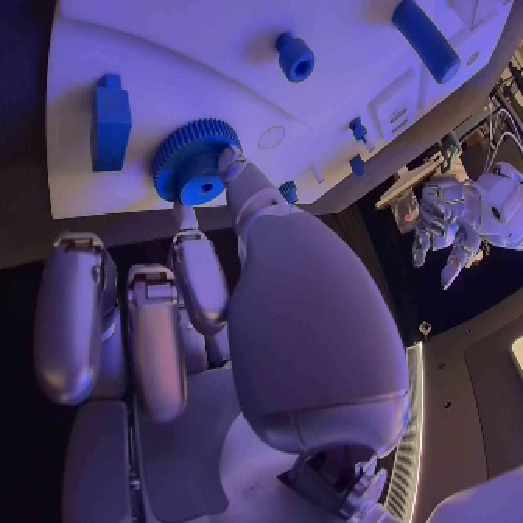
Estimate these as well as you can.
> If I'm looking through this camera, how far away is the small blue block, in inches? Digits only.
2.2
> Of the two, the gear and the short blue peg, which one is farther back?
gear
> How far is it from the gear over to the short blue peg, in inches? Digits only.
2.8
